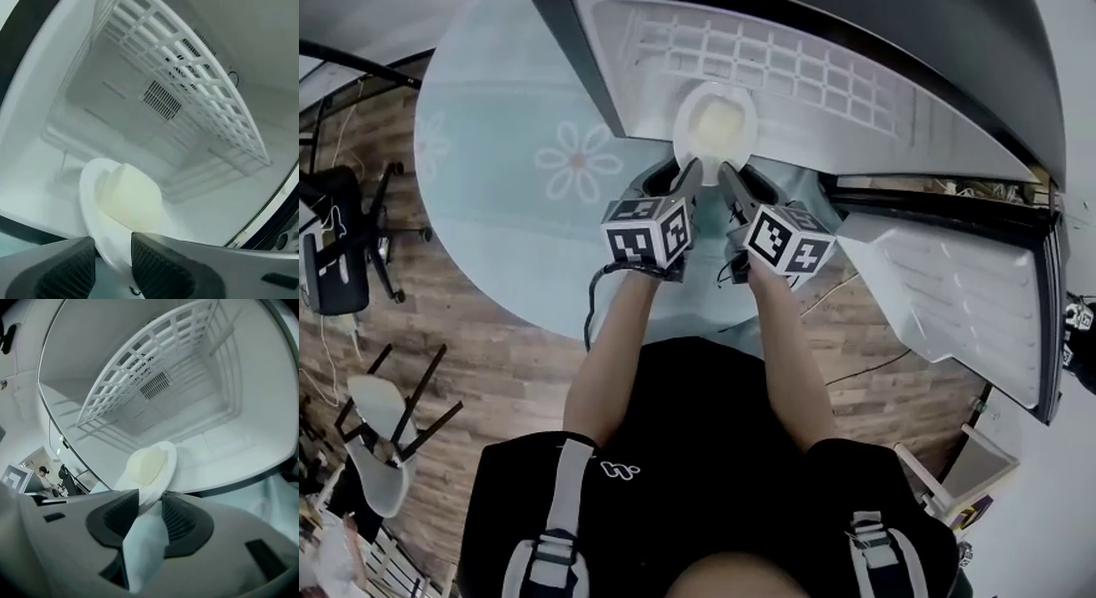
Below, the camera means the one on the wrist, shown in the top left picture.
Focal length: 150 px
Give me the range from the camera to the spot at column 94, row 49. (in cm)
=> 22.6
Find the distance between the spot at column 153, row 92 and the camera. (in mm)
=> 307
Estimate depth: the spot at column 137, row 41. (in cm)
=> 18.4
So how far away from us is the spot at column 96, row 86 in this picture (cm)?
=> 25.7
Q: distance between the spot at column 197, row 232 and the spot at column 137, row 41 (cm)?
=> 36.4
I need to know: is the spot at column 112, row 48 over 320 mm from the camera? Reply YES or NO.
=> NO
